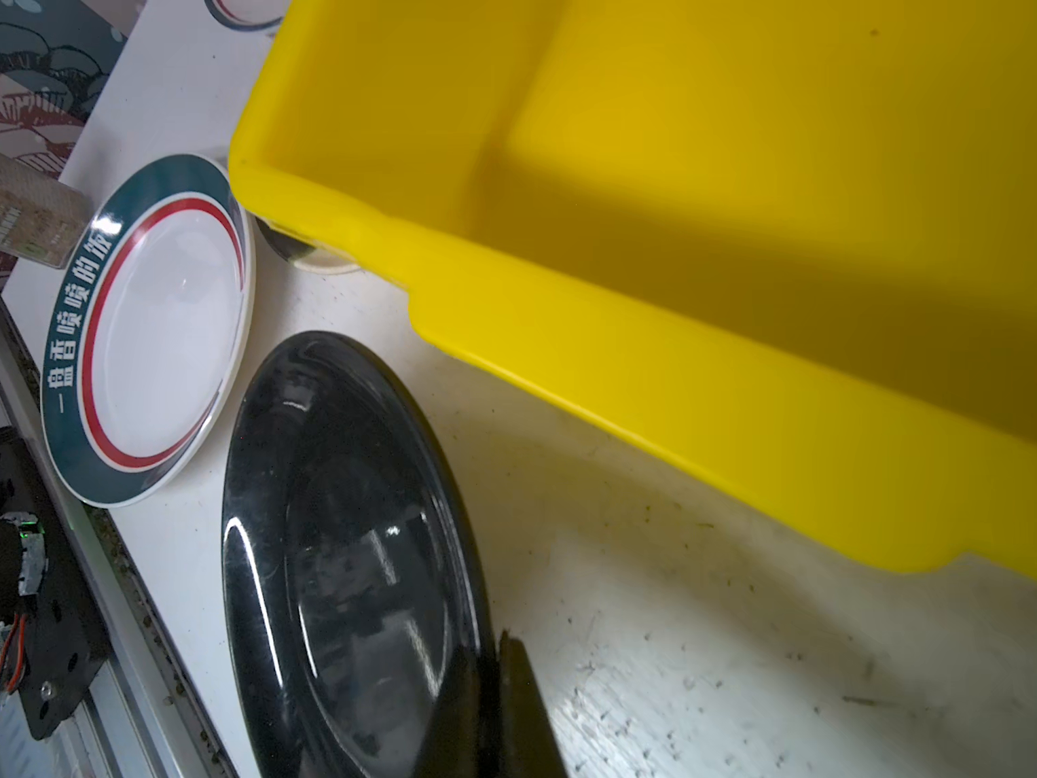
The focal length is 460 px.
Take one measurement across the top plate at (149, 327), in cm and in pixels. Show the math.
Actual size ~ 19.8 cm
Edges: (102, 505), (193, 155)
Size in the image = sqrt((193 - 102)**2 + (505 - 155)**2) = 362 px
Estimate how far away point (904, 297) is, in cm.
13.1
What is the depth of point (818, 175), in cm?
14.4
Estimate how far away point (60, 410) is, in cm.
29.9
